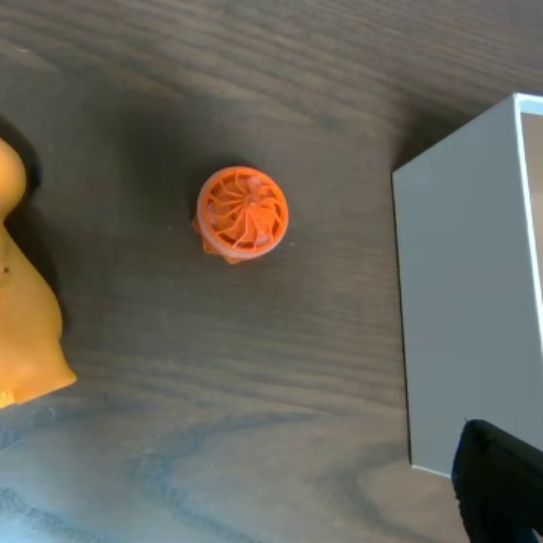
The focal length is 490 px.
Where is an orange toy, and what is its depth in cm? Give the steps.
Position in the image: (240, 220)
Endpoints: (221, 169), (258, 255)
Size in pixels = sqrt((258 - 221)^2 + (255 - 169)^2) = 94 px
Actual size ≈ 5.1 cm
Distance from the camera = focal length * actual size / size in pixels = 490 * 5.1 / 94 = 26.6 cm
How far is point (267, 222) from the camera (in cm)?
27.0
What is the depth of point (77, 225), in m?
0.269
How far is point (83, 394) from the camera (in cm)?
25.3
